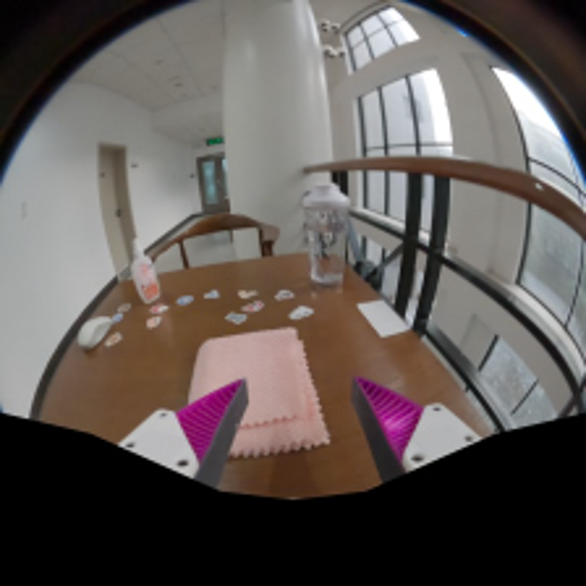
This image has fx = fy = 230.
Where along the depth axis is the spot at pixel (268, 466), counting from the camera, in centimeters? About 17.0 centimeters
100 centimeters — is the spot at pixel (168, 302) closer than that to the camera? Yes
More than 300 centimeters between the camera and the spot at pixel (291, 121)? No
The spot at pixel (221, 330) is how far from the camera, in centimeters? About 36.9 centimeters
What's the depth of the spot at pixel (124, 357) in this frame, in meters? About 0.303 meters
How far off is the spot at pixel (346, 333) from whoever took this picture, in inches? About 13.6 inches
